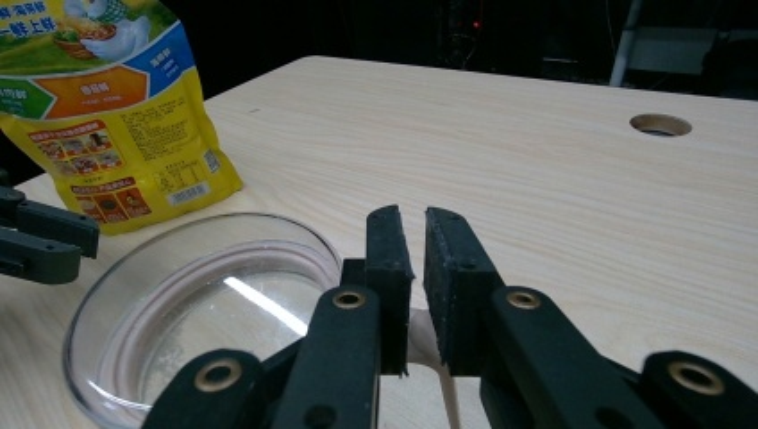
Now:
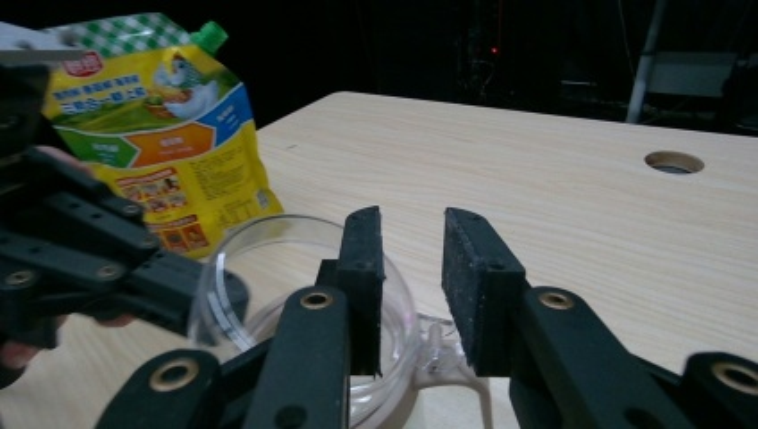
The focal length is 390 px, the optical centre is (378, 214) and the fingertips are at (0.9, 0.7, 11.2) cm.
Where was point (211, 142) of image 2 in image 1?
[145, 91]
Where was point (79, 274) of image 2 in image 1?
out of view
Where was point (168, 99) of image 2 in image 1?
[86, 34]
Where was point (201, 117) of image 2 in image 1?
[129, 59]
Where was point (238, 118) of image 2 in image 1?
[177, 65]
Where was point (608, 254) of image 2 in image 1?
[592, 219]
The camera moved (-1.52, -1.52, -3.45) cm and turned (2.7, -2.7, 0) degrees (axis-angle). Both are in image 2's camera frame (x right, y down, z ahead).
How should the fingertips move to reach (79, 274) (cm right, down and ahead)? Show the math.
In image 1: out of view, so can't triangulate
Estimated depth: about 12.6 cm
Right of the camera: about -9.8 cm
Down from the camera: about 2.0 cm
Offset = (right, down, depth) - fingertips = (-9.8, 2.0, 12.6) - (0.9, 0.7, 11.2) = (-10.7, 1.3, 1.4) cm
Between the fingers? no
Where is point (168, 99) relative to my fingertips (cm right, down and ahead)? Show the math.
In image 1: (86, 34)
Lens distortion: small
Without the rotation = (86, 34) rotated by (-2.7, 2.7, 0) degrees = (119, 61)
Shift in x = 119 - 168 = -49 px
Pixels from centre = 119 - 378 = -259 px
Depth = (focal length * move right - pixels from centre * move ahead) / shift = (390 * (-1.52) - (-259) * (-3.45)) / (-49) = (-592.8 - 893.55) / (-49) = -1486.35 / (-49) = 30.3 cm
Right of the camera: about -16.4 cm
Down from the camera: about -9.1 cm
Offset = (right, down, depth) - fingertips = (-16.4, -9.1, 30.3) - (0.9, 0.7, 11.2) = (-17.3, -9.8, 19.1) cm
Between the fingers? no
